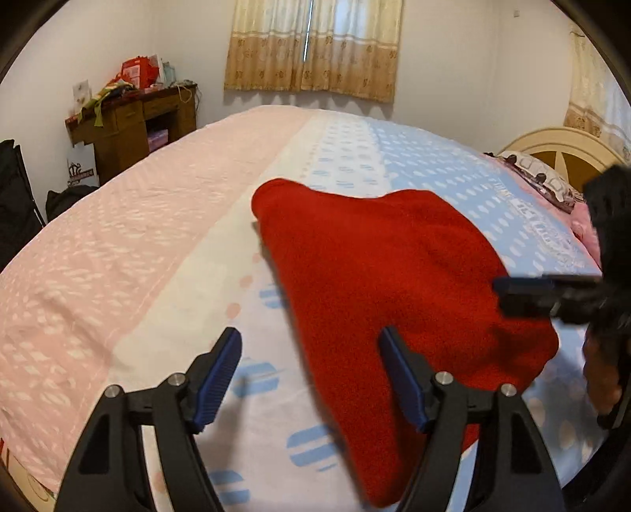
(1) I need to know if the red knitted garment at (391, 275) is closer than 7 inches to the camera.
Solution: Yep
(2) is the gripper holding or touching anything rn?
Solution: The near gripper's jaws are open and don't look to be holding anything, though the right finger is over or against the red fabric.
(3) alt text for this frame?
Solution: Wrist camera view of a red piece of fabric on a pastel-patterned bed, with black gripper fingers in the foreground.
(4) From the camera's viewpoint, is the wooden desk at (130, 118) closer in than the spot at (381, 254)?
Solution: Nope
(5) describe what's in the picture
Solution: A bedroom with a red cloth item laid on a pink, white and blue bed, black gripper jaws at the near edge, part of another black gripper at the right, and a wooden desk and curtained windows in the background.
